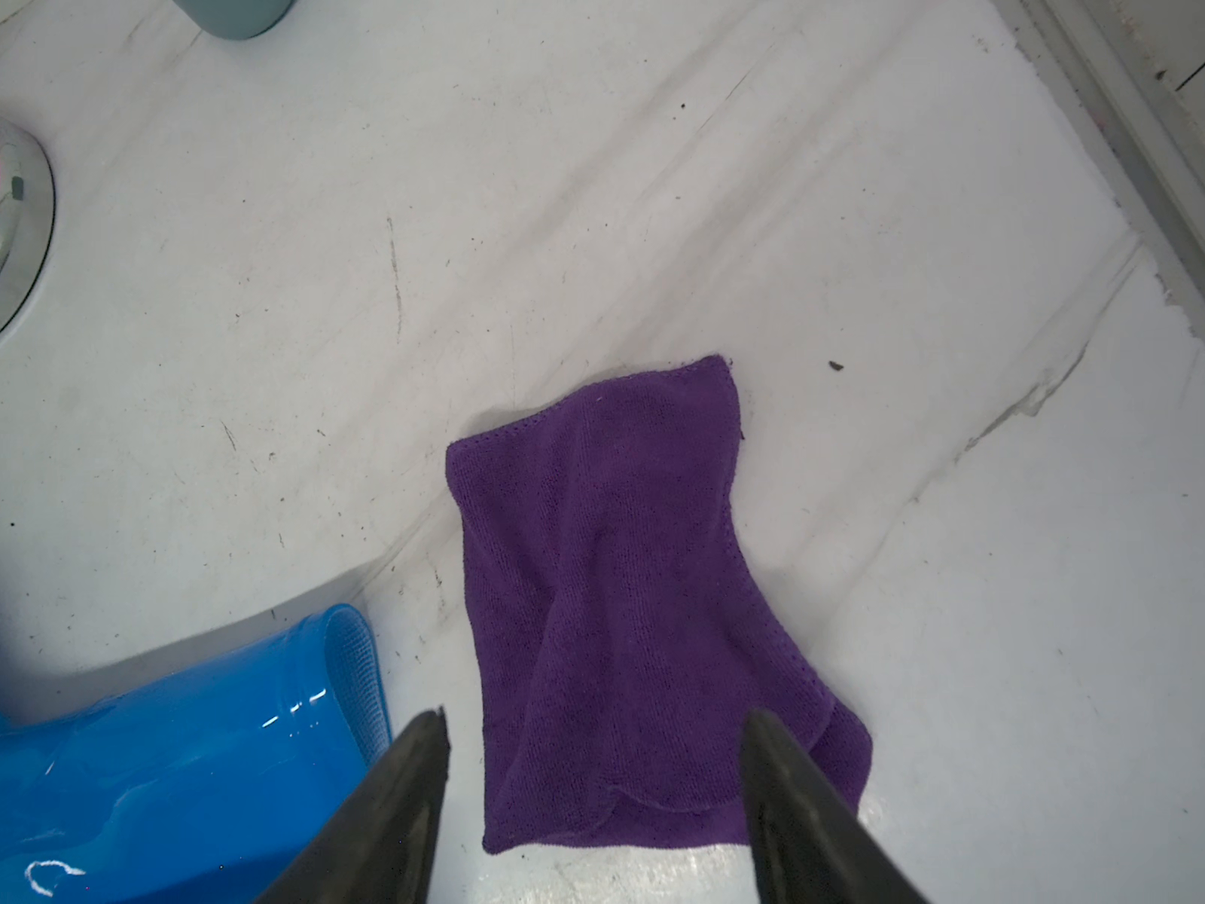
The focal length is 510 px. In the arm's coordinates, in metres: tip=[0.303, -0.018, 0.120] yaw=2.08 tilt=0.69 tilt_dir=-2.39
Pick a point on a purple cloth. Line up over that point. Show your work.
Purple cloth: pixel (611, 587)
Where the gripper would land: (646, 657)
Error right in the image ≈ -0.013 m
Error up in the image ≈ 0.022 m
Image right, in the arm's axes = (cos(yaw), sin(yaw)) = (cos(2.08), sin(2.08)) = (-0.487, 0.873)
Image up, in the arm's axes = (-sin(yaw), cos(yaw)) = (-0.873, -0.487)
Move = error right × image right + error up × image up = -0.013 × (-0.487, 0.873) + 0.022 × (-0.873, -0.487) = (-0.013, -0.022) m
Goal = tip + move = (0.303, -0.018) + (-0.013, -0.022) = (0.290, -0.040) m
Distance to move = √((-0.013)² + (-0.022)²) = 0.026 m
Lined up already (within 0.02 m)? 0.026 ≥ 0.02, so no
